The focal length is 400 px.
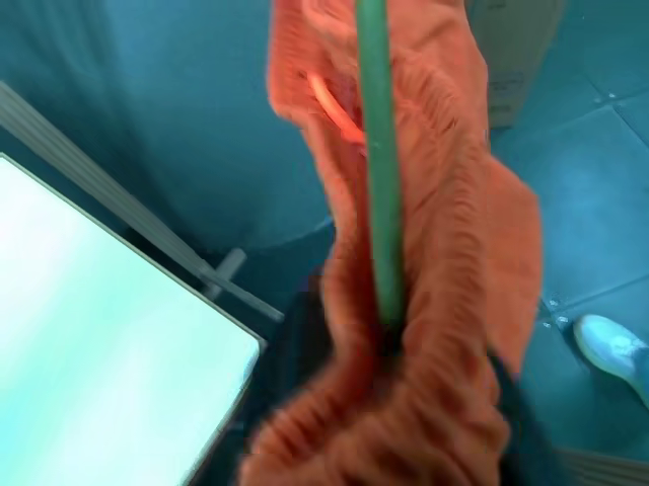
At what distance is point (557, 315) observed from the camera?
0.89 metres

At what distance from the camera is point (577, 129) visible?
1072 millimetres

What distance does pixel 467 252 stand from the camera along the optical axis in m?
0.06

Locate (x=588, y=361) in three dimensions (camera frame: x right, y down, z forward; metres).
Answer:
(0.585, 0.260, 0.860)

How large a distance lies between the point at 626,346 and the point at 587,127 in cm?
59.4

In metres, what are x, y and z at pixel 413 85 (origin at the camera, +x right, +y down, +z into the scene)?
(0.019, -0.031, 0.080)

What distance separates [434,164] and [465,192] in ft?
0.03

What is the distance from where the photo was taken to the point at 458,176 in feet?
0.22

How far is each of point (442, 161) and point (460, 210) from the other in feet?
0.04

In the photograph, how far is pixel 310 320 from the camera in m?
0.07

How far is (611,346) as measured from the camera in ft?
2.70

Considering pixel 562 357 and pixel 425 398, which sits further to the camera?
pixel 562 357

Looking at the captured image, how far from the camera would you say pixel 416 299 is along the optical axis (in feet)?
0.21

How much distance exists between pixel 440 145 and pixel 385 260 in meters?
0.03

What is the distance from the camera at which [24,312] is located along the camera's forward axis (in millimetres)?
313

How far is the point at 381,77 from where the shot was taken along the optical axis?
66mm

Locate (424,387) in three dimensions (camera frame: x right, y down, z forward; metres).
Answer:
(0.017, 0.023, 0.064)

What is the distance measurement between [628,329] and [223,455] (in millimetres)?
1059

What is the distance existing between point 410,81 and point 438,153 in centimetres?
1.7
